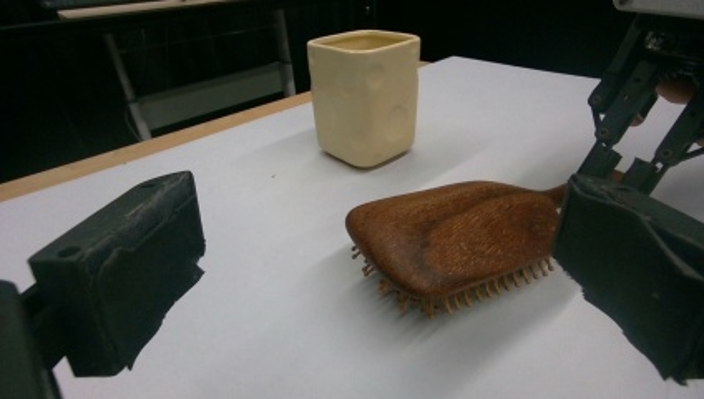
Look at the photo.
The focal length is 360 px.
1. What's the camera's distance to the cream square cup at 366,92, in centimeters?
29.5 cm
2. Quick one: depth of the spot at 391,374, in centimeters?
17.8 cm
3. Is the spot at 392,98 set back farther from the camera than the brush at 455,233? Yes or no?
yes
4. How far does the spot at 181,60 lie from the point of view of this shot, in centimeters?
166.5 cm
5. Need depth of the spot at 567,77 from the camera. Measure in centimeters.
55.9 cm
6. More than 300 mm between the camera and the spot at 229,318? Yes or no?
no
